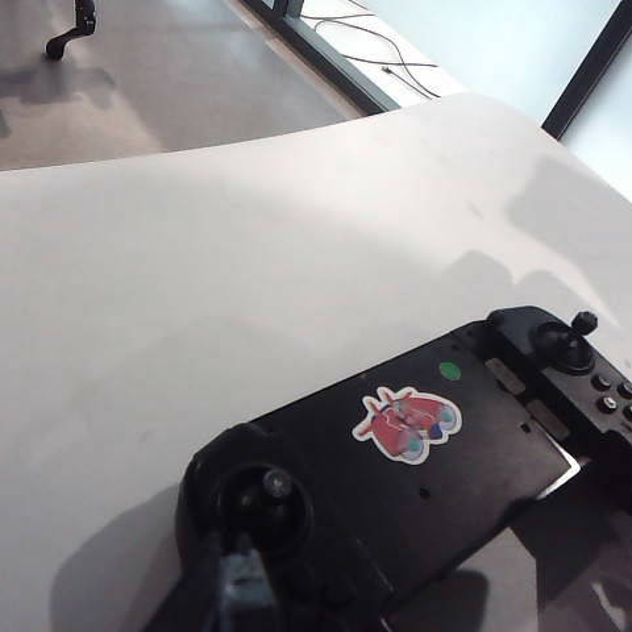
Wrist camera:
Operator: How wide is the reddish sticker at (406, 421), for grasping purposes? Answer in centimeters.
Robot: Around 3.5 cm.
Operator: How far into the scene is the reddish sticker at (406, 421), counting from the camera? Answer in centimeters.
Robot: Around 24.2 cm.
